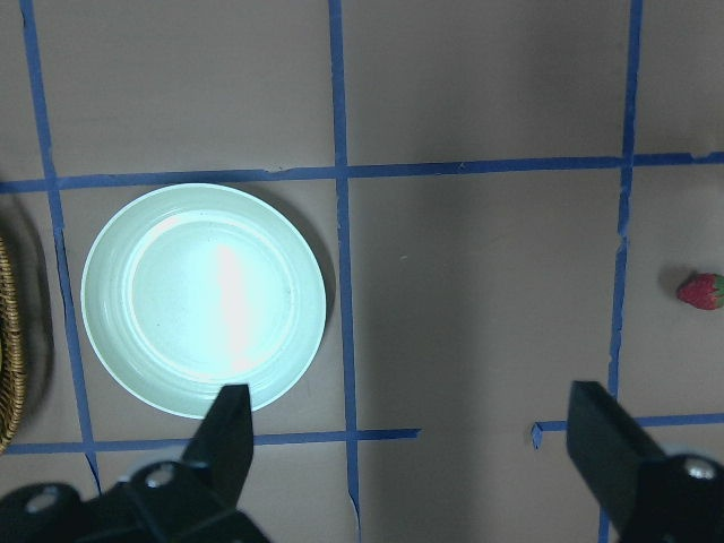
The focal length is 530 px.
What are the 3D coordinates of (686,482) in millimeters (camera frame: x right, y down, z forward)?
(56, 38, 93)

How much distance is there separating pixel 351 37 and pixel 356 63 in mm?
20

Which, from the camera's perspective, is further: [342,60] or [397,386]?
[397,386]

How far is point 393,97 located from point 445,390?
0.258 metres

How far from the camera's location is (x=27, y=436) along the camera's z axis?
18.74 inches

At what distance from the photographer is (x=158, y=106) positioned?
0.422 m

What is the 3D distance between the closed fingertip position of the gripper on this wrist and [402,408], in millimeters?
333

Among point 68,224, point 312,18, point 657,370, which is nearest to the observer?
point 312,18

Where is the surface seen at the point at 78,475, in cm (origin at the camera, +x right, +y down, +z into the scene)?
(-26.9, 19.0, 48.5)

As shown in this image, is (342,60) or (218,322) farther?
(218,322)

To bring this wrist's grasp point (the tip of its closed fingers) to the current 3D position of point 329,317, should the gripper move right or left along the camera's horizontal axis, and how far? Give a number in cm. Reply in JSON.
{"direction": "left", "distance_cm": 4.7}

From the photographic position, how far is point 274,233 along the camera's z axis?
1.425 feet

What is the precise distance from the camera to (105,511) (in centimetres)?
9.8

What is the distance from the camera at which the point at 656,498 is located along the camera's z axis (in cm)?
8.8

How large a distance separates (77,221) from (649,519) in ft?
1.527

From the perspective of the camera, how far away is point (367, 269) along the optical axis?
1.486 feet

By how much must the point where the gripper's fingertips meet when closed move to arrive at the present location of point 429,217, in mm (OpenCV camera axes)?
(37, -82, 286)

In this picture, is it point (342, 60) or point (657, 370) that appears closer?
point (342, 60)

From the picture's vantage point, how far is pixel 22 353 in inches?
16.98

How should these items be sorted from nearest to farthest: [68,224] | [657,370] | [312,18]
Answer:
[312,18], [68,224], [657,370]

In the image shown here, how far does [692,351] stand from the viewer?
18.81 inches

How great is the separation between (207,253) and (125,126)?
120 millimetres

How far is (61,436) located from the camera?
477 millimetres

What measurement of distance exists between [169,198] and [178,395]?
6.65 inches

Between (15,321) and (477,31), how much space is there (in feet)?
1.430

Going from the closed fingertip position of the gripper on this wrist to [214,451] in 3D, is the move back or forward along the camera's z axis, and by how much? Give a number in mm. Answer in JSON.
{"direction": "back", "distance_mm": 44}

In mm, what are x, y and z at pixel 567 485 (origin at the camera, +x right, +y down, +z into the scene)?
(186, 206, 501)
